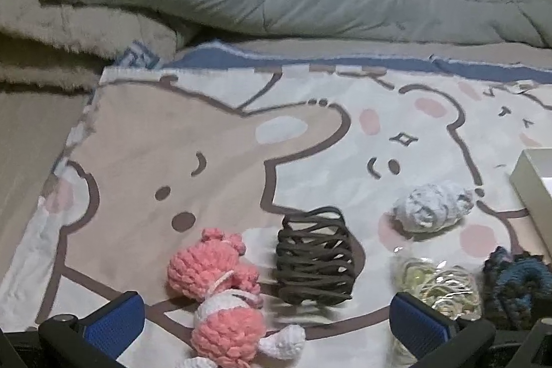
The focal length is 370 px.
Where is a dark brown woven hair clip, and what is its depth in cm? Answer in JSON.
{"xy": [314, 255], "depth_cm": 29.8}
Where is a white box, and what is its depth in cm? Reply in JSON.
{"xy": [537, 188], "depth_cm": 33.6}
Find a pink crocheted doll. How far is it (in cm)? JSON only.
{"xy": [218, 303], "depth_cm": 26.6}
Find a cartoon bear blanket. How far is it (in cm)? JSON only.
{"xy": [178, 153], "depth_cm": 43.5}
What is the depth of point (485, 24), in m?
0.649
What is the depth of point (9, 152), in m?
0.454
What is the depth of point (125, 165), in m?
0.414
